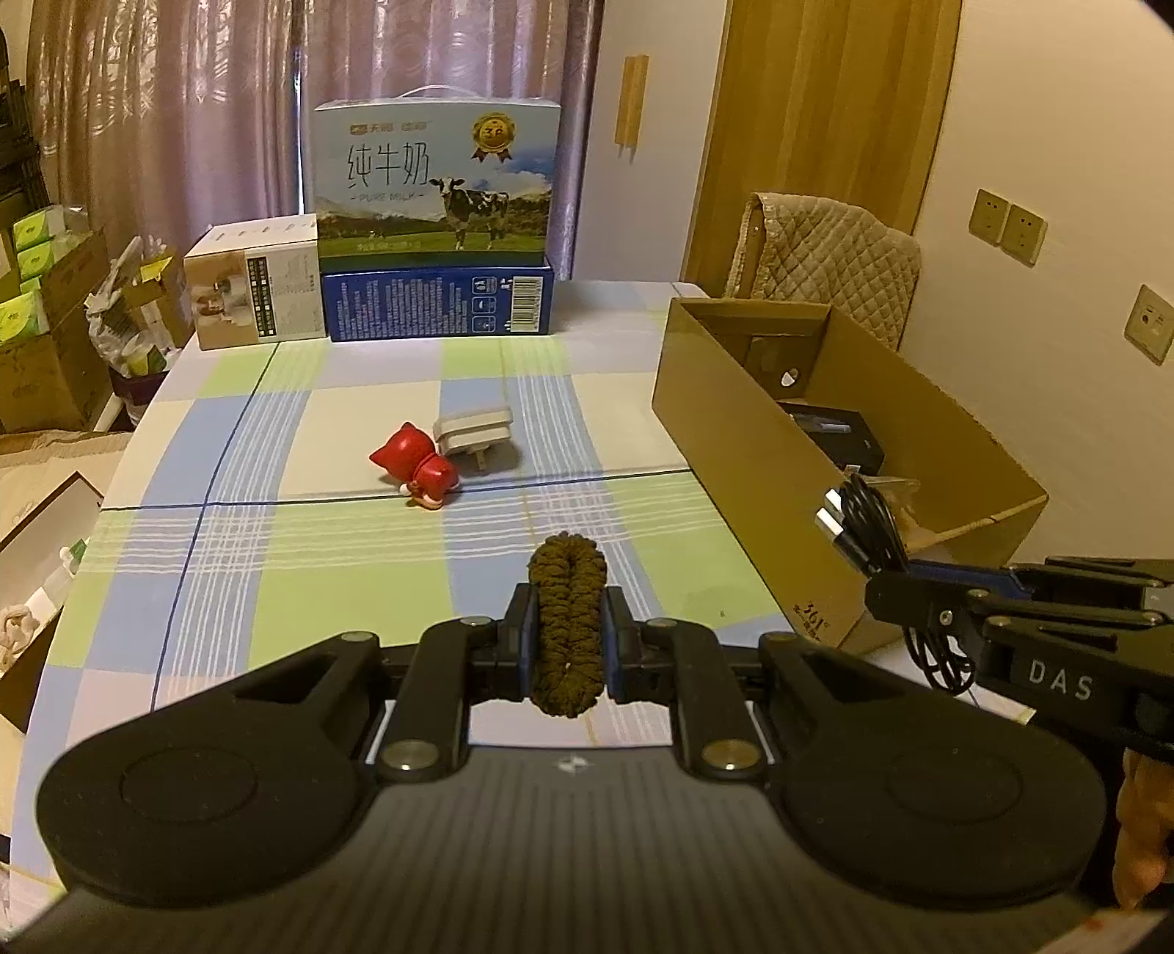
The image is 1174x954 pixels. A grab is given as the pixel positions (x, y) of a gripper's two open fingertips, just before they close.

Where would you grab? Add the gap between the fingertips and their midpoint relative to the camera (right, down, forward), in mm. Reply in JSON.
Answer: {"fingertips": [[379, 494], [445, 453]], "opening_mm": 72, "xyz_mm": [-131, 6, 439]}

